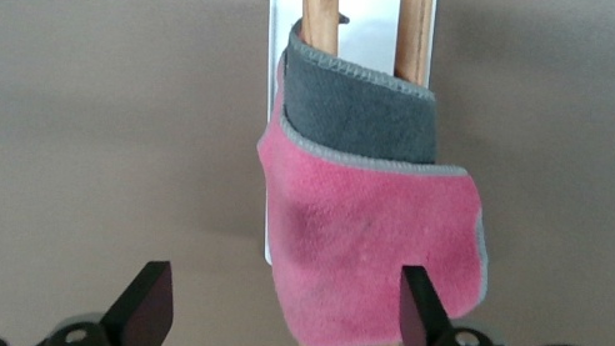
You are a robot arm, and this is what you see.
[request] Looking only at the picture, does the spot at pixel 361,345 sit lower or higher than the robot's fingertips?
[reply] lower
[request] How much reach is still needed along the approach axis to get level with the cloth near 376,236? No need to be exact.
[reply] 6 cm
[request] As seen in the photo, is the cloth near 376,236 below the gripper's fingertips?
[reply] no
